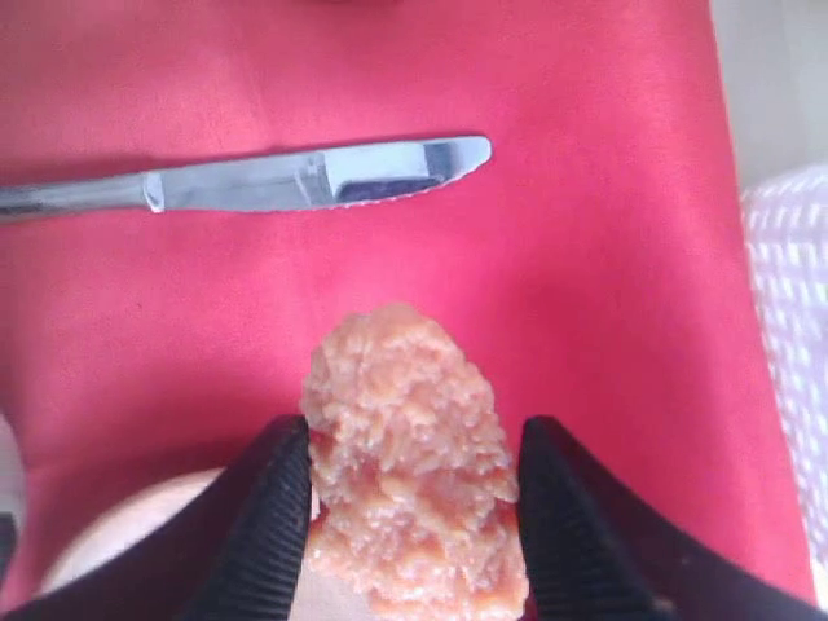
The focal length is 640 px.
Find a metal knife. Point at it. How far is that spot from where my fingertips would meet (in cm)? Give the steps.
Where the fingertips would meet: at (419, 464), depth ≈ 12.0 cm
Metal knife: at (364, 174), depth ≈ 18.8 cm
Ahead = object depth - fingertip depth = 18.8 - 12.0 = 6.8 cm
Right of the fingertips ≈ -1.5 cm
Down from the fingertips ≈ -6.7 cm
Straight-line distance = √(ahead² + right² + down²) = √(6.8² + (-1.5)² + (-6.7)²) = 9.7 cm
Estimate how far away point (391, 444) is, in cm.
10.6
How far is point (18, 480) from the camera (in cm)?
18.8
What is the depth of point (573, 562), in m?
0.09
